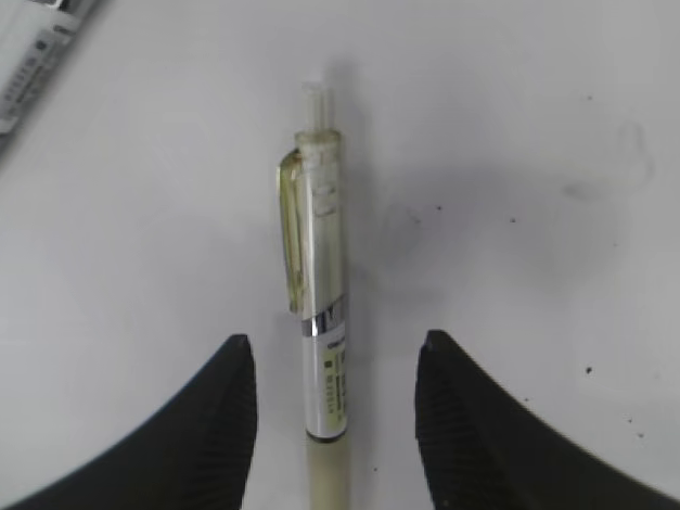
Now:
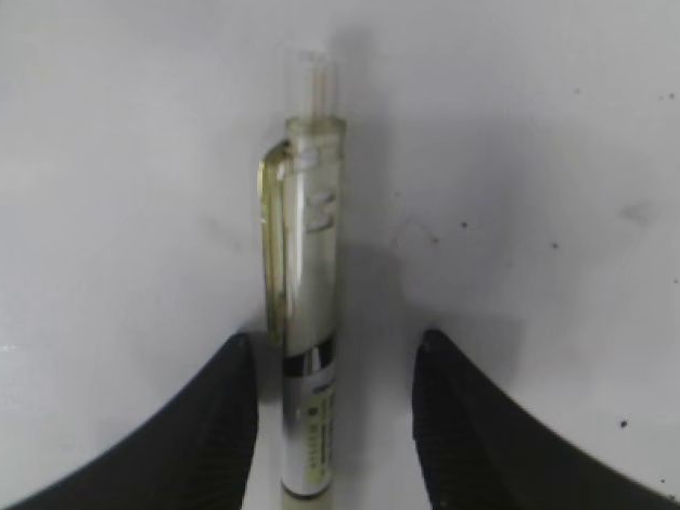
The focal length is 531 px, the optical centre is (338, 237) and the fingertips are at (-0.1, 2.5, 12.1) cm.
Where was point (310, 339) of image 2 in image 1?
[323, 303]
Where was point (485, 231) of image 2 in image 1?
[455, 212]
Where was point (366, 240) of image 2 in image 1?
[362, 224]
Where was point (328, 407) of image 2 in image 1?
[340, 361]
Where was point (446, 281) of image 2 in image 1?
[427, 253]
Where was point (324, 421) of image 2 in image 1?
[338, 373]
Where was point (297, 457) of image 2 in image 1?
[317, 404]
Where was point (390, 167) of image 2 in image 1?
[377, 166]
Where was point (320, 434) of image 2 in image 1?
[335, 384]
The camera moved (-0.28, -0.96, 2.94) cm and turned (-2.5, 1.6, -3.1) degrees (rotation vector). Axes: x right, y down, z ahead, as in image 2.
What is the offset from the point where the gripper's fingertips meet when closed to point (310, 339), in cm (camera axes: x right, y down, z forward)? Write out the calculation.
Match in image 1: (323, 303)
Lens distortion: small
Without the rotation = (323, 303) rotated by (2.5, -1.6, 3.1) degrees = (305, 278)
Shift in y = 278 - 339 = -61 px
Pixels from centre = 278 - 237 = 41 px
Depth = (focal length * move down - pixels from centre * move ahead) / shift = (531 * (-0.96) - 41 * 2.94) / (-61) = (-509.76 - 120.54) / (-61) = -630.3 / (-61) = 10.3 cm
Right of the camera = (x - centre x) * depth / focal length = (310 - 338) * 10.3 / 531 = -0.5 cm
Down from the camera = (y - centre y) * depth / focal length = (339 - 237) * 10.3 / 531 = 2.0 cm
From the fingertips = (right, down, depth) - fingertips = (-0.5, 2.0, 10.3) - (-0.1, 2.5, 12.1) = (-0.4, -0.5, -1.8) cm
Between the fingers? maybe
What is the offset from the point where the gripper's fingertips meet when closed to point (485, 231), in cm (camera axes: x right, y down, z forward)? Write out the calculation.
Match in image 1: (455, 212)
Lens distortion: small
Without the rotation = (455, 212) rotated by (2.5, -1.6, 3.1) degrees = (442, 195)
Shift in x = 442 - 485 = -43 px
Pixels from centre = 442 - 338 = 104 px
Depth = (focal length * move right - pixels from centre * move ahead) / shift = (531 * (-0.28) - 104 * 2.94) / (-43) = (-148.68 - 305.76) / (-43) = -454.44 / (-43) = 10.6 cm
Right of the camera = (x - centre x) * depth / focal length = (485 - 338) * 10.6 / 531 = 2.9 cm
Down from the camera = (y - centre y) * depth / focal length = (231 - 237) * 10.6 / 531 = -0.1 cm
From the fingertips = (right, down, depth) - fingertips = (2.9, -0.1, 10.6) - (-0.1, 2.5, 12.1) = (3.0, -2.6, -1.5) cm
Between the fingers? no
